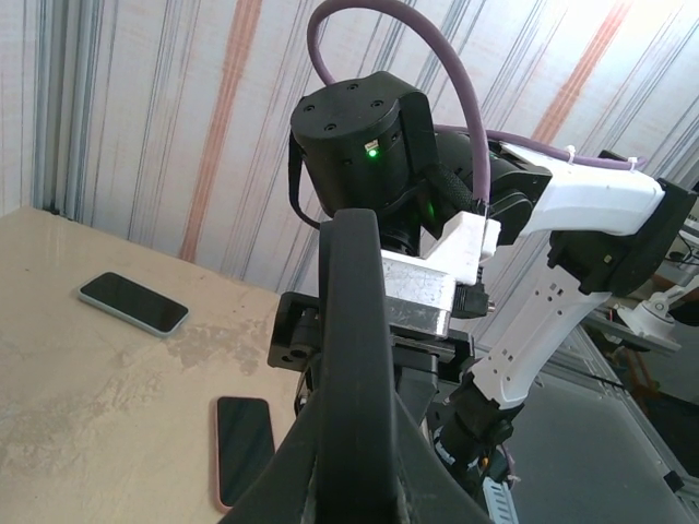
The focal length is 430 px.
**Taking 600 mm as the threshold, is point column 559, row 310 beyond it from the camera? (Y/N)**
N

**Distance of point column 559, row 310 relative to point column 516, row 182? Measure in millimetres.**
Roughly 264 mm in a straight line.

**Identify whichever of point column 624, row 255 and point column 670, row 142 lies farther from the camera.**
Point column 670, row 142 is more distant.

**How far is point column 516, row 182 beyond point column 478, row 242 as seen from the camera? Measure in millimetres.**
About 109 mm.

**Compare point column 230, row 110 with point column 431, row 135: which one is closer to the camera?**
Should be point column 431, row 135.

